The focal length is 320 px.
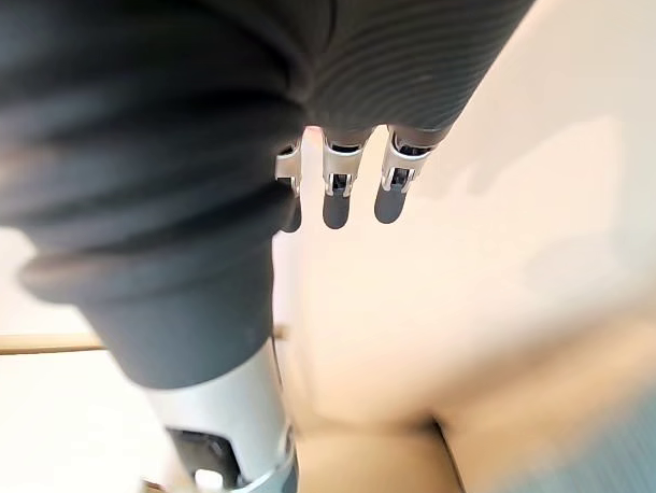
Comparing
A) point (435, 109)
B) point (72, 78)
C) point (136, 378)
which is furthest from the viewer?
point (435, 109)

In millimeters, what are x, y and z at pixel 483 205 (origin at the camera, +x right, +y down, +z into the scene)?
(79, -21, 168)

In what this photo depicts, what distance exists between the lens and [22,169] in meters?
0.040

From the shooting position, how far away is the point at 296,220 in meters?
0.181

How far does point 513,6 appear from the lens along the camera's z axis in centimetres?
6.1

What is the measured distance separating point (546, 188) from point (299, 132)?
0.444 feet

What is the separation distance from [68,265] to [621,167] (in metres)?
0.181

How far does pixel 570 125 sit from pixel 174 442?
0.557ft

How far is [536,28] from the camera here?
0.377ft

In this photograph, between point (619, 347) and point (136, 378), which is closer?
point (136, 378)

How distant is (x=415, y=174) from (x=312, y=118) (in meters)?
0.082

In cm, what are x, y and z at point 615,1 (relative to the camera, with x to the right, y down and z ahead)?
(9.1, -7.8, 10.4)

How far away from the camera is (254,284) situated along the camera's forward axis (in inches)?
2.46

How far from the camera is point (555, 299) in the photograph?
173mm

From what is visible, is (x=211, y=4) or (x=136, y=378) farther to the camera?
(x=136, y=378)

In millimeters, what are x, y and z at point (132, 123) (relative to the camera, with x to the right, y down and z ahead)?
(-24, -15, 40)

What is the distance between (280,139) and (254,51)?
0.048ft

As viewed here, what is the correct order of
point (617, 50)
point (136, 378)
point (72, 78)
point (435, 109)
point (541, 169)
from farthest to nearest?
1. point (541, 169)
2. point (617, 50)
3. point (435, 109)
4. point (136, 378)
5. point (72, 78)

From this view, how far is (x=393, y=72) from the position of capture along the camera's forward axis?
0.066 metres

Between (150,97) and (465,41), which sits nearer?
(150,97)

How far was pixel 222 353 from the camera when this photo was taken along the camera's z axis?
0.203 feet

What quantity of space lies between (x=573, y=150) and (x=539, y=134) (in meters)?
0.015

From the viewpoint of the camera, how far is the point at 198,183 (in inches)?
1.89
